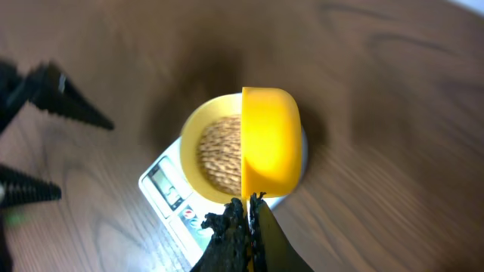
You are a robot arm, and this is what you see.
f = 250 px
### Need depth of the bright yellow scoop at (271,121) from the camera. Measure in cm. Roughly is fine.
12

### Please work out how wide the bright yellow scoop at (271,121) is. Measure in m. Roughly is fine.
0.03

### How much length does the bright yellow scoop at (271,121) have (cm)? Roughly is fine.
6

